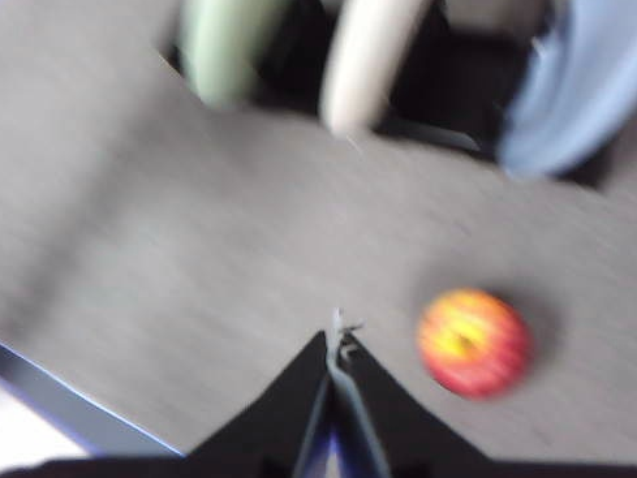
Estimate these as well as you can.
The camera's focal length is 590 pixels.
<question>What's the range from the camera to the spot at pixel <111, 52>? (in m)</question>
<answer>0.701 m</answer>
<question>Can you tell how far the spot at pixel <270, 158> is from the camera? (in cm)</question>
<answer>56.1 cm</answer>
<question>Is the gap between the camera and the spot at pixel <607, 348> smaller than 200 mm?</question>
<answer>No</answer>
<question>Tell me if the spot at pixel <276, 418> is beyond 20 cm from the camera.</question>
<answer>No</answer>
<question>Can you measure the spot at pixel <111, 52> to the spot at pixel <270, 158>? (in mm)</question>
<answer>281 mm</answer>
